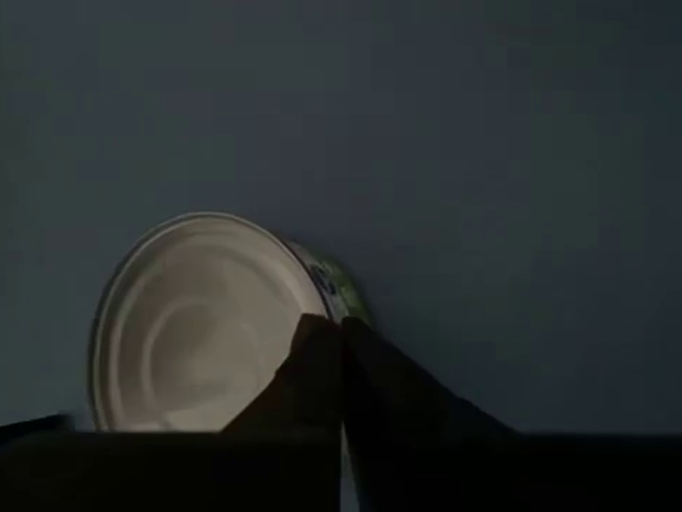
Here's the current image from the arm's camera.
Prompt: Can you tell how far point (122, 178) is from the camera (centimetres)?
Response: 18.2 centimetres

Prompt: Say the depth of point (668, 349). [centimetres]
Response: 10.6 centimetres

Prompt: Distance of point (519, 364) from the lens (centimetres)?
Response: 11.8 centimetres

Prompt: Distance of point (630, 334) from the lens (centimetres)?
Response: 11.0 centimetres

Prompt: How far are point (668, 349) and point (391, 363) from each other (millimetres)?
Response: 69 millimetres

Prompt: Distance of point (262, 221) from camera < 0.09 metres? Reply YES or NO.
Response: NO

